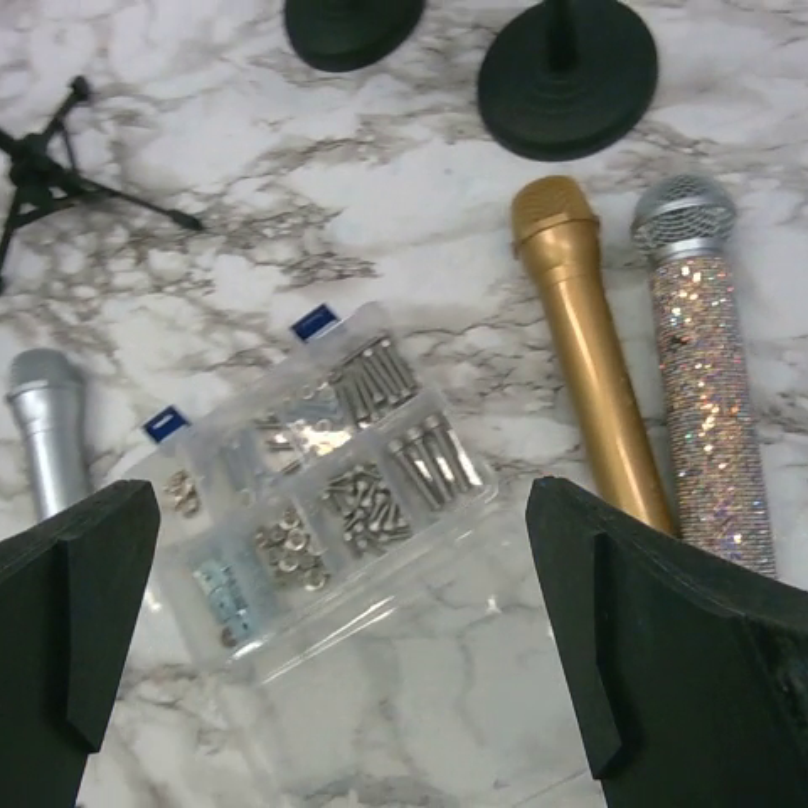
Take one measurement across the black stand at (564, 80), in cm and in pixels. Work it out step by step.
Physical span ≈ 10.6 cm
Endpoints: (478, 80), (655, 80)
Apparent span = 655 - 478 = 177 px
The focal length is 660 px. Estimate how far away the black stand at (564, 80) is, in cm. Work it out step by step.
Distance from the camera = focal length · physical span / apparent span = 660 · 10.6 / 177 = 39.5 cm
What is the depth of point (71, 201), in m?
0.512
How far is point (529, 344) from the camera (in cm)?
38.9
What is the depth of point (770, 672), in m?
0.062
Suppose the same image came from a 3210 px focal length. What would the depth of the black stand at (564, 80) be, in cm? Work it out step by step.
Distance from the camera = focal length · physical span / apparent span = 3210 · 10.6 / 177 = 192.2 cm
